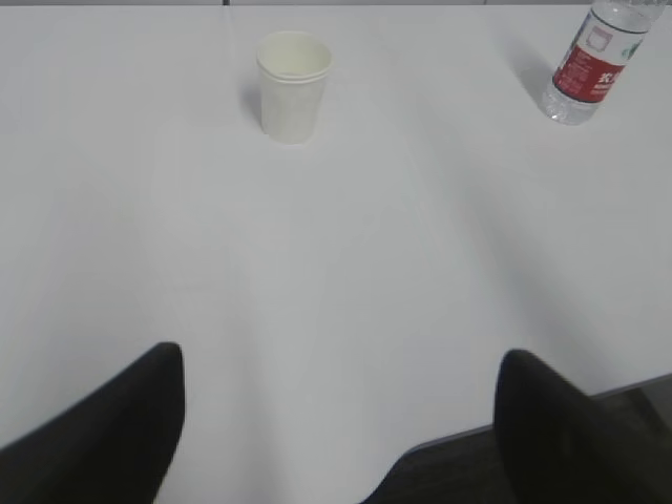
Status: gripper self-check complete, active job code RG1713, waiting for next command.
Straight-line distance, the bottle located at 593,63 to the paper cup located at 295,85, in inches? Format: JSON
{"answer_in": 11.9}
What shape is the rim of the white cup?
Round, like a circle
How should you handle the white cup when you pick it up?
Grip it gently around the sides so it doesn't get crushed.
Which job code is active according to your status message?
RG1713
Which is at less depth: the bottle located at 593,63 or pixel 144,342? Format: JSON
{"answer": "pixel 144,342"}
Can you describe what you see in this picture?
A white paper cup and a clear plastic bottle with a red label stand on a plain white table, with two dark gripper fingers in the foreground.
